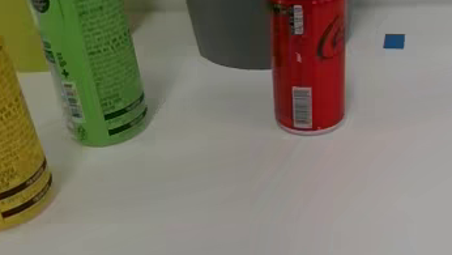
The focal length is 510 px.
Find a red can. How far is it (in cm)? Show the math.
Location: (308, 54)
Edge pixels: (270, 53), (344, 49)
Size in pixels = √((344 − 270)² + (53 − 49)²) = 74 px
Actual size ≈ 4.9 cm
Depth = focal length × actual size ÷ size in pixels = 510 × 4.9 ÷ 74 = 33.8 cm
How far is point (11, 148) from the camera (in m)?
0.295
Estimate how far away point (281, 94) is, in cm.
36.1
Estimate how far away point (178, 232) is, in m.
0.297
